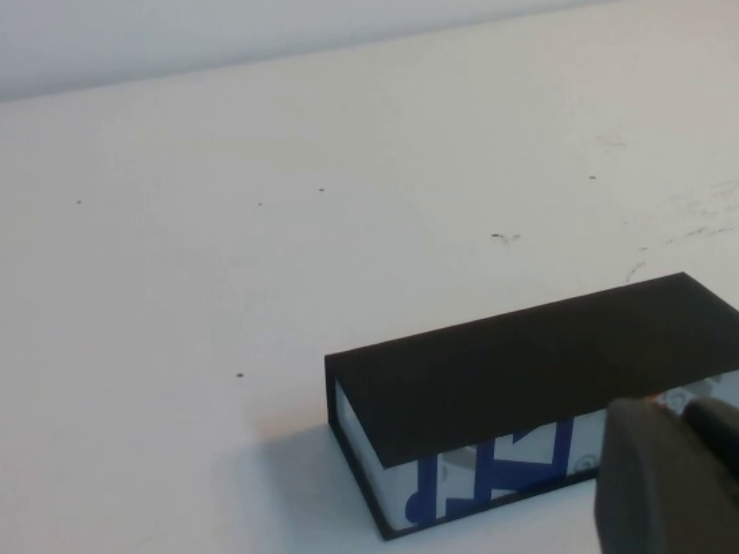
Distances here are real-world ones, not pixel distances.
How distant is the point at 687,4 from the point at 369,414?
0.725 metres

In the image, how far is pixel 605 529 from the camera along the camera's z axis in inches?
4.41

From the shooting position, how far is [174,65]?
2.286 feet

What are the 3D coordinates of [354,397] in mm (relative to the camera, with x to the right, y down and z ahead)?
(-5, 44, 295)

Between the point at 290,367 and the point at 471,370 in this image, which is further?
the point at 290,367

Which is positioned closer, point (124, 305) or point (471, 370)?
point (471, 370)

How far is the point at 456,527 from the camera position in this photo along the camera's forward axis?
293 mm

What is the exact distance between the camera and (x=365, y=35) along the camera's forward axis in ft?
2.477

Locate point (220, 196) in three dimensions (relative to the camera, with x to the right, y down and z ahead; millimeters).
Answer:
(-94, -50, 512)

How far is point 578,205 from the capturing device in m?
0.499

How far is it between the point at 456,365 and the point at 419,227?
0.176m

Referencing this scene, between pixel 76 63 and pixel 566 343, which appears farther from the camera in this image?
pixel 76 63

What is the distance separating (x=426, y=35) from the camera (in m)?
0.785

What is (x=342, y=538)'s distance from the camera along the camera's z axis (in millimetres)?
290

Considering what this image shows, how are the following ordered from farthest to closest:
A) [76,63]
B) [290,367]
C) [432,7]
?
[432,7]
[76,63]
[290,367]

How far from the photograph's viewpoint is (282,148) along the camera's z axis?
0.574 meters

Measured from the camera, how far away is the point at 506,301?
0.414 meters

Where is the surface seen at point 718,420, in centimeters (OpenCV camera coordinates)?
(4.4, 1.8, 10.4)

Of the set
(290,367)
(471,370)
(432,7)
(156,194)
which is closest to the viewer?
(471,370)

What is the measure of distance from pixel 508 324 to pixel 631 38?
0.524 m

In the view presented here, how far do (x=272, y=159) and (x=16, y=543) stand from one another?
0.327m

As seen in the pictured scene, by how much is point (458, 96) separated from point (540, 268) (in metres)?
0.255
